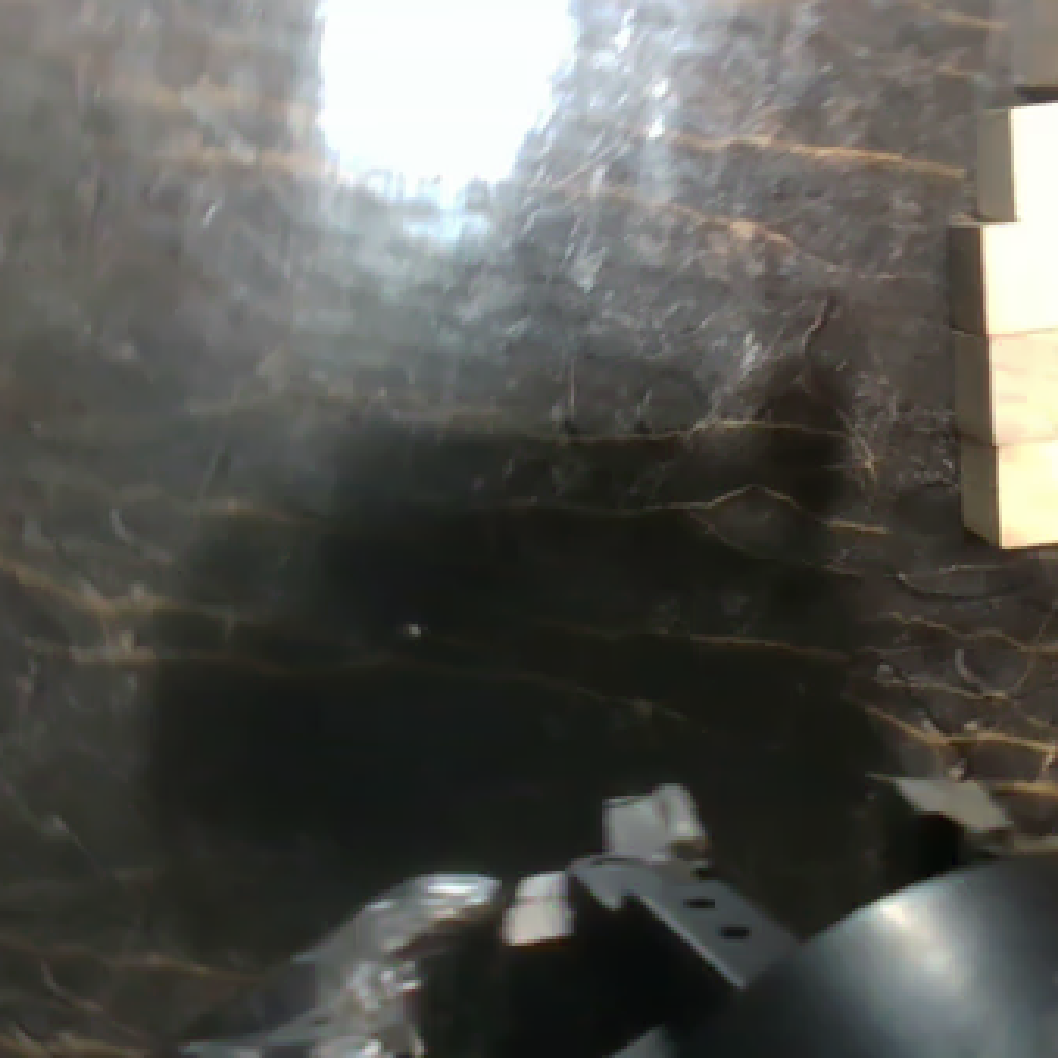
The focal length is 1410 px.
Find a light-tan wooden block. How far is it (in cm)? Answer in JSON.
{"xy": [1031, 369], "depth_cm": 39.0}
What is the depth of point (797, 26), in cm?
39.5
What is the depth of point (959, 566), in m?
0.431
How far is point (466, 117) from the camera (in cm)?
39.3
